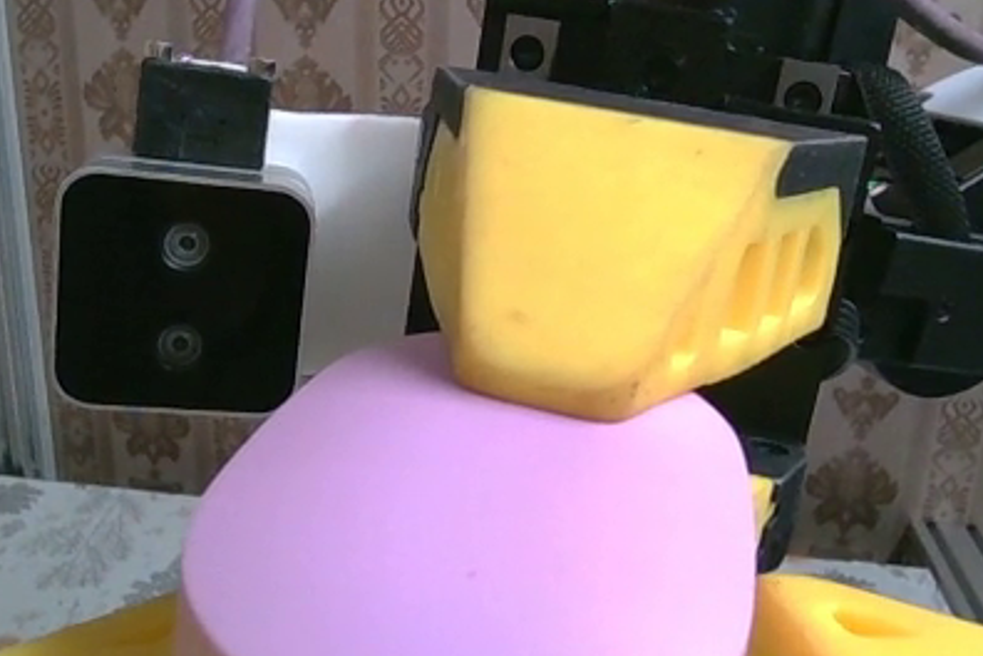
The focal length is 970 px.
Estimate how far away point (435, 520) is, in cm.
6.7
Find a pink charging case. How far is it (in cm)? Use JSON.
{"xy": [465, 624], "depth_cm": 5.9}
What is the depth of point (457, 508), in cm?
6.8
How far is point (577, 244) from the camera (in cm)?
8.9
